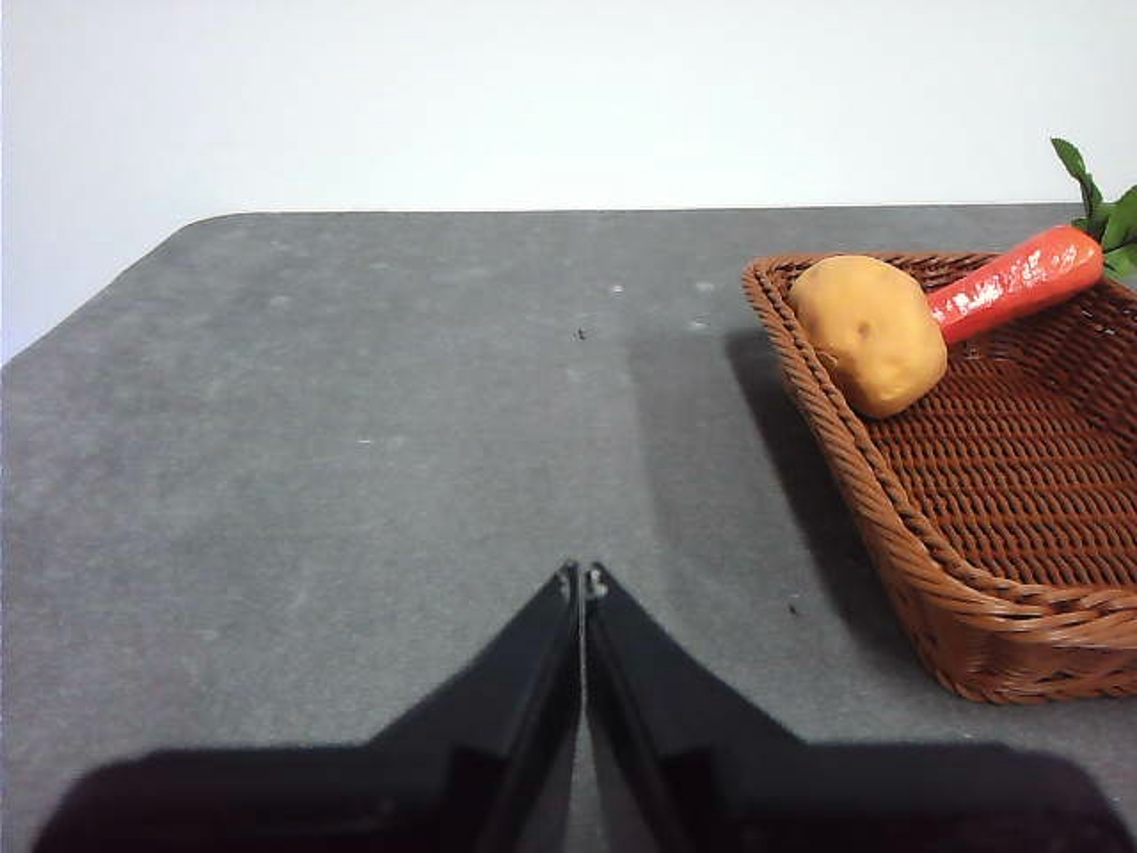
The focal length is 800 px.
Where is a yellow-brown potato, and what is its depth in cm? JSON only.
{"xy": [862, 311], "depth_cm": 37.5}
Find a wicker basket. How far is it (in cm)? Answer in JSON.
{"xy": [992, 496], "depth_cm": 34.5}
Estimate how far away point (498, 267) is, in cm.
61.1
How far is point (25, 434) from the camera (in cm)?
40.0
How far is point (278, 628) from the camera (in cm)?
29.1
